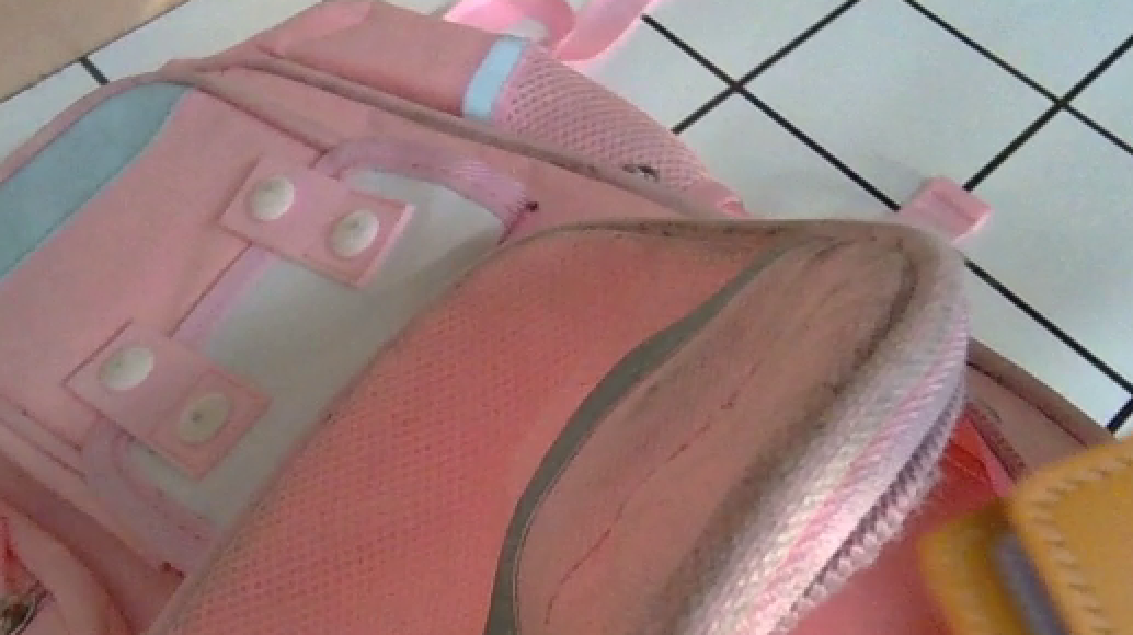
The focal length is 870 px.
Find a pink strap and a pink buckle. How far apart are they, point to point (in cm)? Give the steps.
Pink strap: at (584, 33), depth ≈ 38.1 cm
Pink buckle: at (943, 209), depth ≈ 34.7 cm
Offset across the image ≈ 16.7 cm
Depth offset = 38.1 - 34.7 = 3.4 cm
Distance = sqrt(offset across the image^2 + depth offset^2) = sqrt(16.7^2 + 3.4^2) = 17.0 cm
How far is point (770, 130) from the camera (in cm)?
36.2
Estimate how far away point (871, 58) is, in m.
0.381
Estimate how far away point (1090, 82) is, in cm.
37.8
